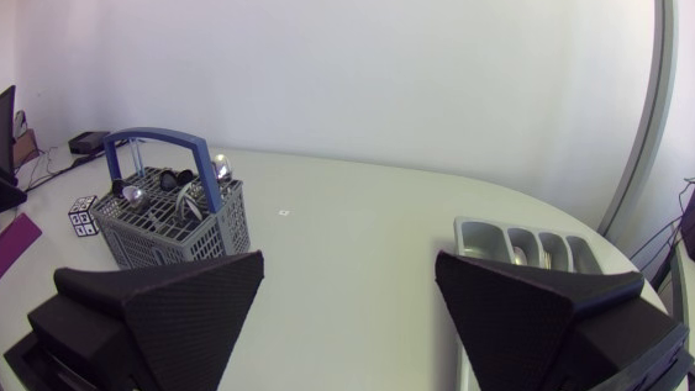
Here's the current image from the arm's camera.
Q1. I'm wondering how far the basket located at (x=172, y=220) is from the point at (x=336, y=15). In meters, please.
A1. Looks like 0.571m.

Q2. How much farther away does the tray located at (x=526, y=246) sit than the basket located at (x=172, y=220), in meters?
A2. 0.111m farther.

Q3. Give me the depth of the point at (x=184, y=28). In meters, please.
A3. About 0.623m.

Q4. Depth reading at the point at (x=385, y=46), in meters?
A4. Maybe 0.596m.

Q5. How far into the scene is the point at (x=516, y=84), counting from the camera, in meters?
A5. Approximately 0.573m.

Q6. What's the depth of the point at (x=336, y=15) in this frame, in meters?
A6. Somewhere near 0.573m.

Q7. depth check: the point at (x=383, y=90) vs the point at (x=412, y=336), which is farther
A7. The point at (x=383, y=90) lies farther out.

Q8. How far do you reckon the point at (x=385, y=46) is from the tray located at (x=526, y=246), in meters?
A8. Looks like 0.528m.

